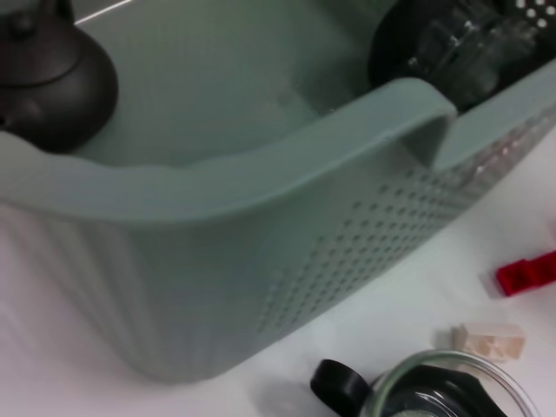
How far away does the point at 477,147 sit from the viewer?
0.448 ft

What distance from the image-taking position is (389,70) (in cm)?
32.0

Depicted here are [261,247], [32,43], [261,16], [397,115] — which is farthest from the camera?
[261,16]

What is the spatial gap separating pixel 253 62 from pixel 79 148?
0.125m

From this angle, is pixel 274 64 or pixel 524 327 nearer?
pixel 524 327

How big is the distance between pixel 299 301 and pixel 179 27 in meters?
0.230

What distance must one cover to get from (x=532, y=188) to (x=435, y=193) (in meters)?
0.176

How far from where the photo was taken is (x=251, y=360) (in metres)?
0.258

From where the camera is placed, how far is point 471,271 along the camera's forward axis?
0.978 ft

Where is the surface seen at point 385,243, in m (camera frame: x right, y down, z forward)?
(0.044, 0.012, 0.206)

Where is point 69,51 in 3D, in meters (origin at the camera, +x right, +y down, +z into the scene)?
(-0.103, -0.081, 0.270)

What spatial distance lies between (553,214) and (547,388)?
0.107 m

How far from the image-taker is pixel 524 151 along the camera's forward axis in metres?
0.260

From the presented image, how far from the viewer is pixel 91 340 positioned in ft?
0.832

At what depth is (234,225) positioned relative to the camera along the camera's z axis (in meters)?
0.105

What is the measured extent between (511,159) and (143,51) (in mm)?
227

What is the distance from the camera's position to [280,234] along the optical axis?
123 millimetres

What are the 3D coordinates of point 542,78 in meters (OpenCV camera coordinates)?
(0.076, -0.038, 0.151)

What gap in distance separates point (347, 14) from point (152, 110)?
0.531ft

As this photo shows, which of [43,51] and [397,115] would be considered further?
[43,51]

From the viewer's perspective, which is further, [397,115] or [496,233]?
[496,233]

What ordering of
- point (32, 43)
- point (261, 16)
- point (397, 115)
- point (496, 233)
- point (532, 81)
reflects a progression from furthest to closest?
point (261, 16)
point (496, 233)
point (32, 43)
point (532, 81)
point (397, 115)

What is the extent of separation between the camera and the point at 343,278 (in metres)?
0.214
